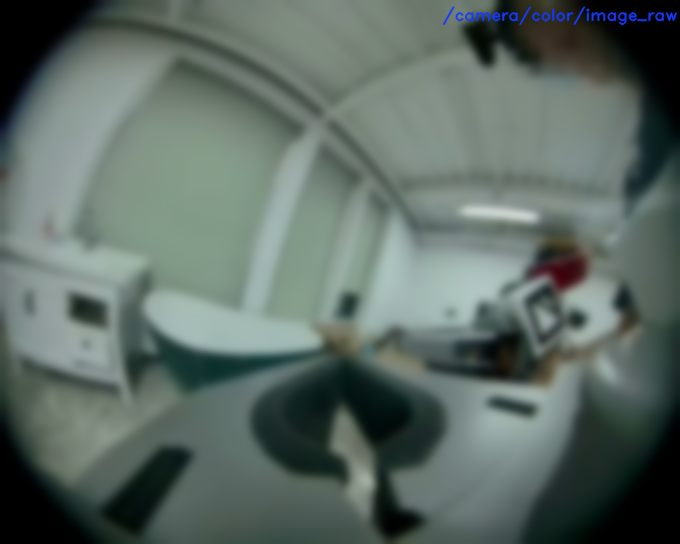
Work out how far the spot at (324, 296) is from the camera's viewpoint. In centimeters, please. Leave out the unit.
208
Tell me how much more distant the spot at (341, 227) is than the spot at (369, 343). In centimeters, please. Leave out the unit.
65
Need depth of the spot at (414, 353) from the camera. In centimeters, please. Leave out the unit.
15
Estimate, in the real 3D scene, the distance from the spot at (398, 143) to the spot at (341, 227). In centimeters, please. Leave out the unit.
136
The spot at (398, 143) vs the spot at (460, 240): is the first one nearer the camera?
yes
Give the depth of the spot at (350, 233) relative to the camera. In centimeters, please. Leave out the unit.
205
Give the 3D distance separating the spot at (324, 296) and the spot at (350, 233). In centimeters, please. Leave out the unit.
90
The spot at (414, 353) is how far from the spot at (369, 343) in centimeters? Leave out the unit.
148
